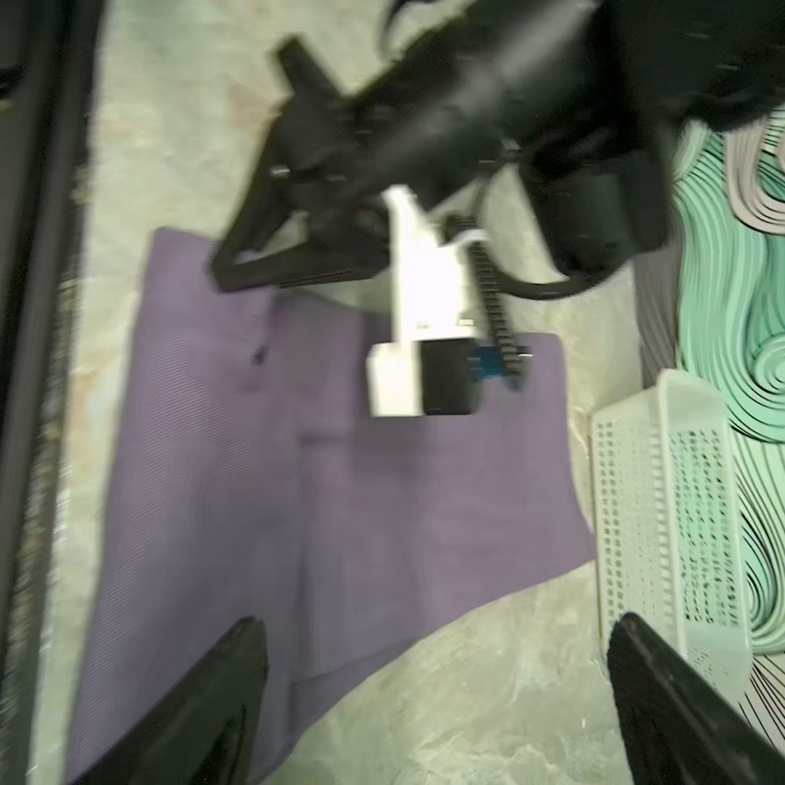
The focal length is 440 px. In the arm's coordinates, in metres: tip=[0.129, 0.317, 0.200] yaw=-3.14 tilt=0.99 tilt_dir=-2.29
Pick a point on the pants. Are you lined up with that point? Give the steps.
Pants: pixel (333, 508)
Where the gripper would land if lowered straight down: (165, 550)
Error right in the image ≈ 0.101 m
Error up in the image ≈ 0.018 m
Image right, in the arm's axes = (cos(yaw), sin(yaw)) = (cos(-3.14), sin(-3.14)) = (-1.000, -0.002)
Image up, in the arm's axes = (-sin(yaw), cos(yaw)) = (0.002, -1.000)
Move = error right × image right + error up × image up = 0.101 × (-1.000, -0.002) + 0.018 × (0.002, -1.000) = (-0.101, -0.018) m
Goal = tip + move = (0.129, 0.317) + (-0.101, -0.018) = (0.028, 0.299) m
Distance to move = √((-0.101)² + (-0.018)²) = 0.103 m
Lined up (within 0.02 m)? 0.103 ≥ 0.02, so no
